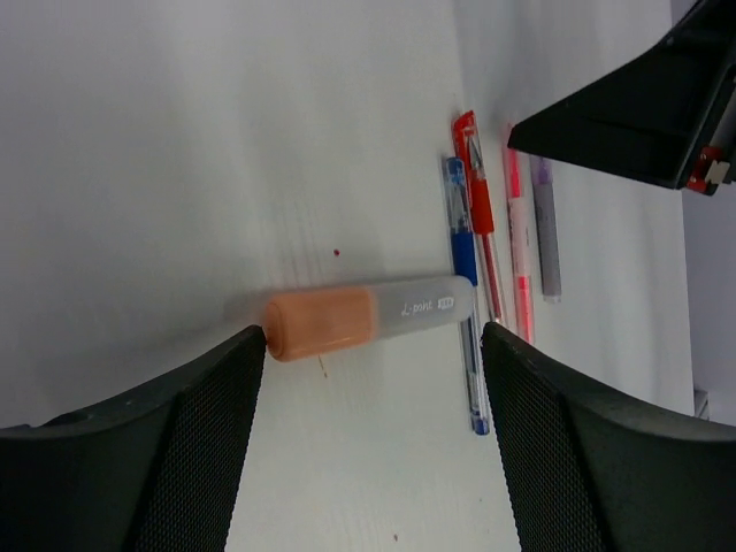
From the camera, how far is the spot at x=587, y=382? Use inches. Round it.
About 4 in.
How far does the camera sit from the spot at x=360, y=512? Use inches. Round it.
About 8 in.
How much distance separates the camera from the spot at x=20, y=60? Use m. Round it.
About 0.12 m.
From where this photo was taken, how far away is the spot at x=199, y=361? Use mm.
About 111 mm.
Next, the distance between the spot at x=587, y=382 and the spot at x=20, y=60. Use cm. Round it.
About 16 cm.
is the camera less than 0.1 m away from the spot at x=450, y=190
No.
